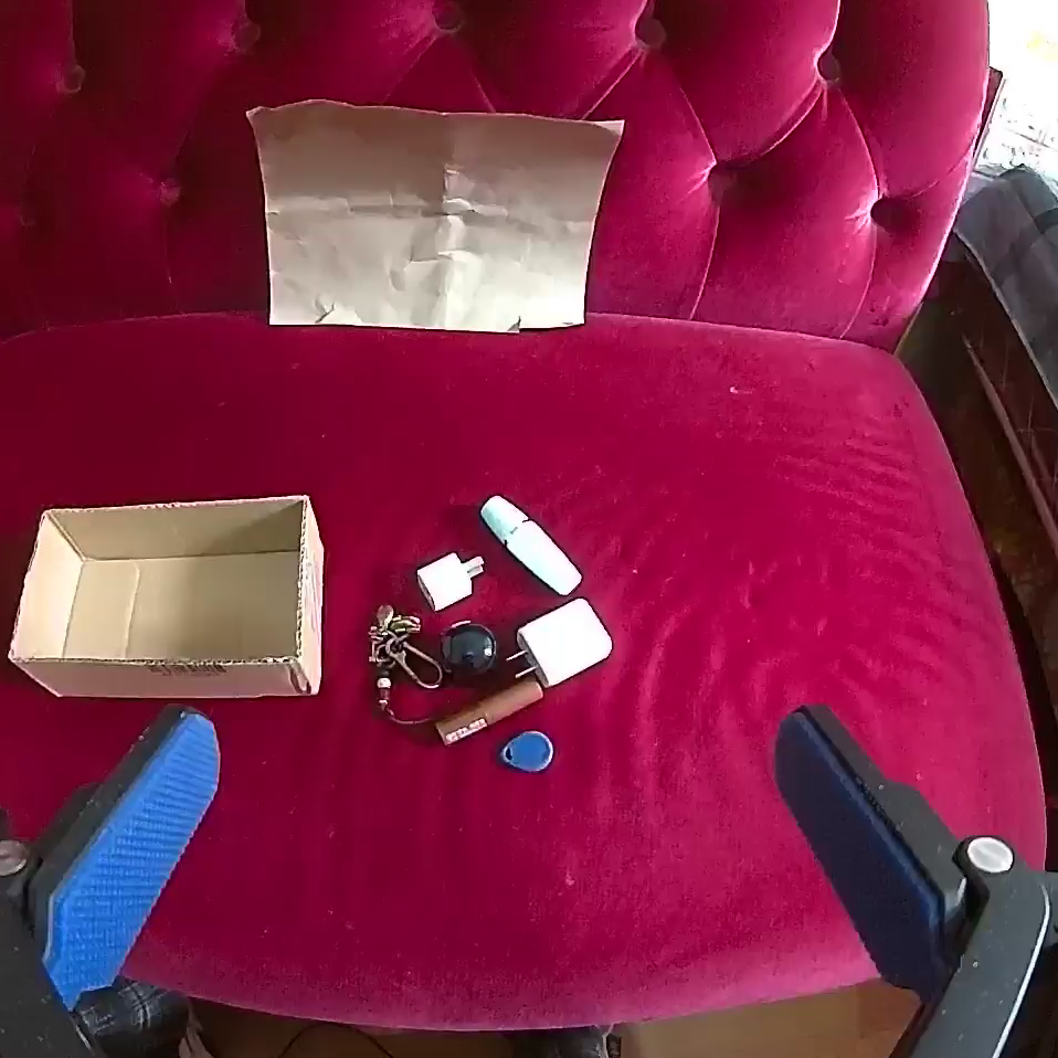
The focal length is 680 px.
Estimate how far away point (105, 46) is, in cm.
44.6
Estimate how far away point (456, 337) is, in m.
0.62
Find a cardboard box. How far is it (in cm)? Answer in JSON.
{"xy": [191, 598], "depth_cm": 46.0}
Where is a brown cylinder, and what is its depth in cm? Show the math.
Location: (522, 693)
Edge pixels: (438, 735), (539, 685)
Apparent span = √((539 − 438)² + (735 − 685)²) = 113 px
True span ≈ 7.3 cm
Distance from the camera = focal length × true span / apparent span = 680 × 7.3 / 113 = 43.9 cm
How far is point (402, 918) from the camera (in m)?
0.37
